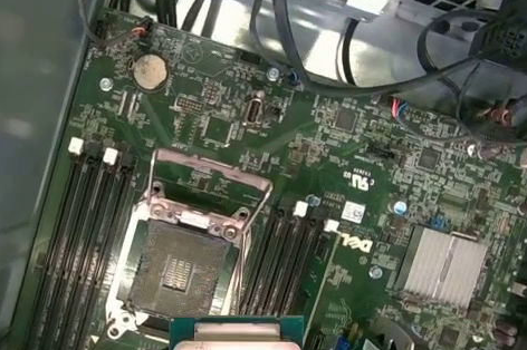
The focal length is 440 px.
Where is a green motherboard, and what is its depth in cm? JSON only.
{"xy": [380, 193], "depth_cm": 28.1}
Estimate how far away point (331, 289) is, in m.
0.285
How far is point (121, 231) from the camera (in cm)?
27.5
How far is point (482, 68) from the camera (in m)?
0.282
